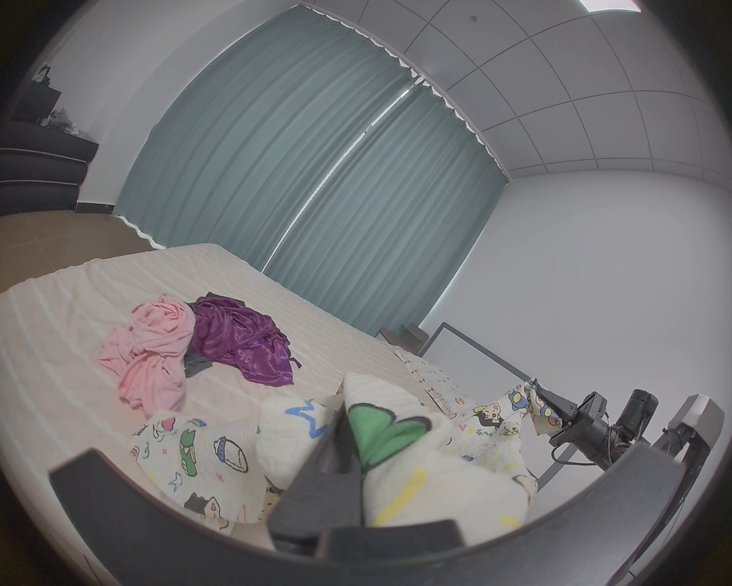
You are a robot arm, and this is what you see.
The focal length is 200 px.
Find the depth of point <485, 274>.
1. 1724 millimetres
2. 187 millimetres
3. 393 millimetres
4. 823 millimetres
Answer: 1
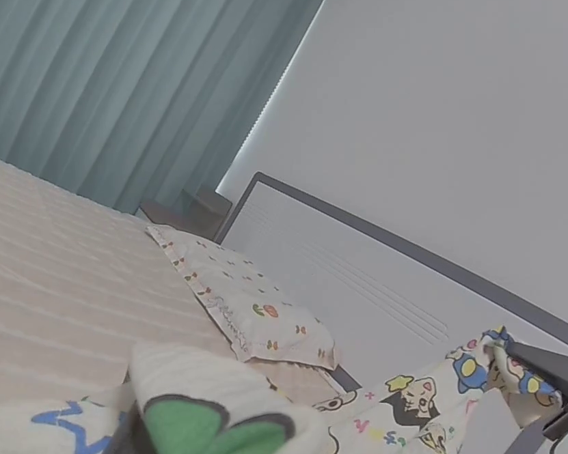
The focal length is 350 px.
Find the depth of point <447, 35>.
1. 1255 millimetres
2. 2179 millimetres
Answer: 1
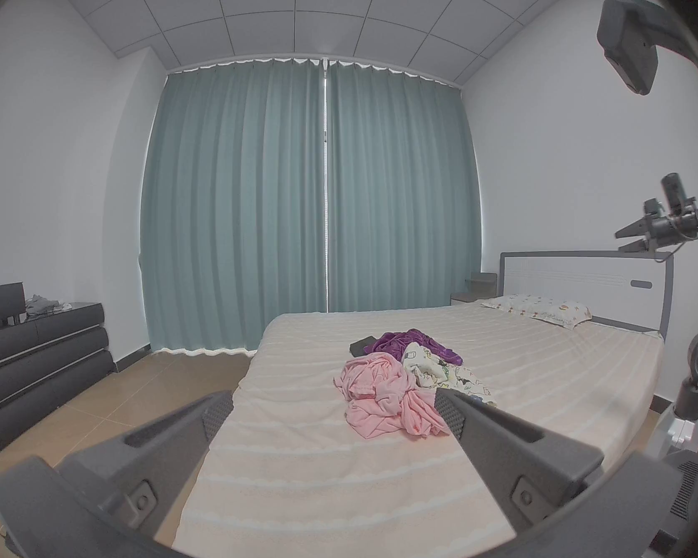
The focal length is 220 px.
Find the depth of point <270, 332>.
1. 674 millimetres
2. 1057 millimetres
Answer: 2
